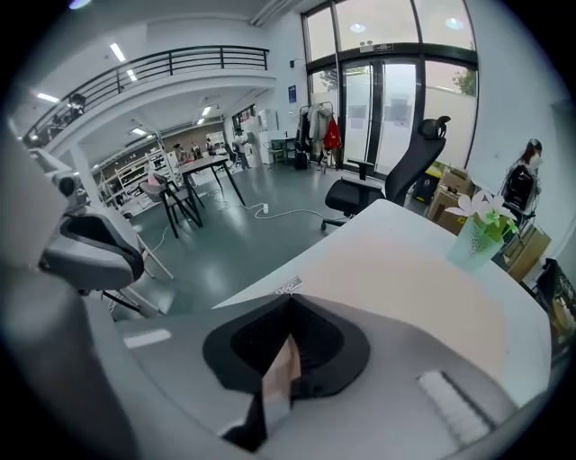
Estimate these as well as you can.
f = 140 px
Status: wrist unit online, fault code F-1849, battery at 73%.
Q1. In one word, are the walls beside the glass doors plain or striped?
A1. Plain

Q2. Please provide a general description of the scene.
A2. The photo shows a spacious indoor workspace seen through a wide-angle lens, with parts of the grey robot or gripper in the foreground. A light-topped table holding a potted flower stands nearby, with an office chair beside it. Farther back are tall glass doors, a rack of hanging garments, other furniture and an upper level with a railing.

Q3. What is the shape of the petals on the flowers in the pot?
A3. The petals are elongated and pointed.

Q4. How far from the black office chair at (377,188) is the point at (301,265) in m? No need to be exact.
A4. 0.7 m

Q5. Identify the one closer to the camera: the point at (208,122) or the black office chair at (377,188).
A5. the black office chair at (377,188)

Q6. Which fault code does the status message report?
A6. F-1849

